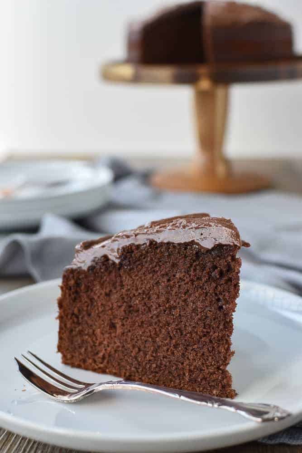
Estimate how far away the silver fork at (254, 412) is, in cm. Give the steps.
Opposite edges: (15, 361), (281, 419)
Actual size: about 17.0 cm
Size in the image = sqrt((281 - 15)^2 + (419 - 361)^2) = 272 px
Focal length: about 1000 px
Distance = focal length * actual size / size in the image = 1000 * 17.0 / 272 = 62.5 cm
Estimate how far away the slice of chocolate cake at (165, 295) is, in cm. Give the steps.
Opposite edges: (57, 304), (236, 304)
Actual size: about 11.8 cm
Size in the image = 236 - 57 = 179 px
Distance = focal length * actual size / size in the image = 1000 * 11.8 / 179 = 65.9 cm
